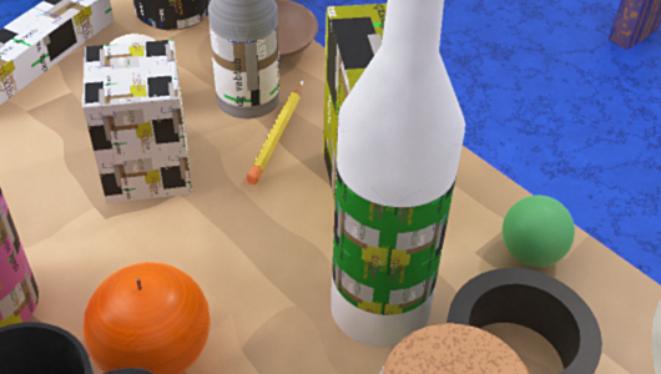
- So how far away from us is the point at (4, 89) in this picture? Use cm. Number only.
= 75.8
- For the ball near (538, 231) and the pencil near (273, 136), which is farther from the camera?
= pencil
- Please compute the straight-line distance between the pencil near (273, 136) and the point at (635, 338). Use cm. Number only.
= 34.8
